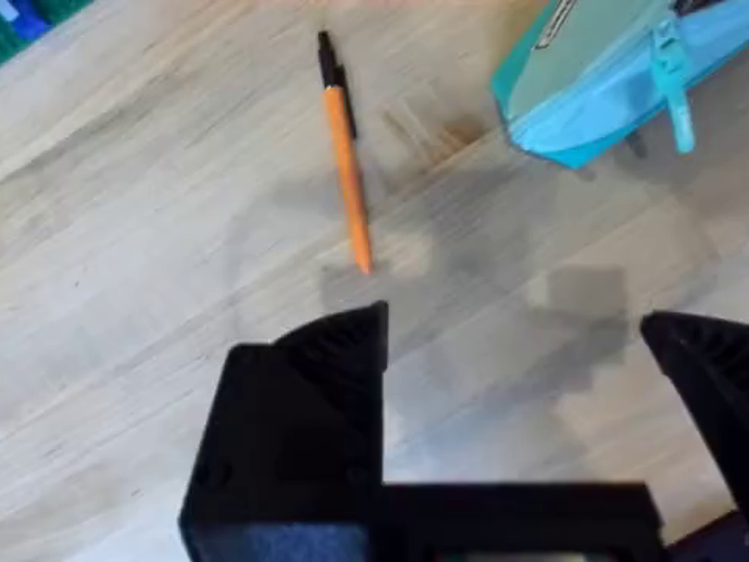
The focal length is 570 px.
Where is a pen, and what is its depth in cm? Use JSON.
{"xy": [347, 172], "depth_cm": 34.8}
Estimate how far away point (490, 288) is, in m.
0.356
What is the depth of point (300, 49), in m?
0.348
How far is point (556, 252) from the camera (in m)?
0.354
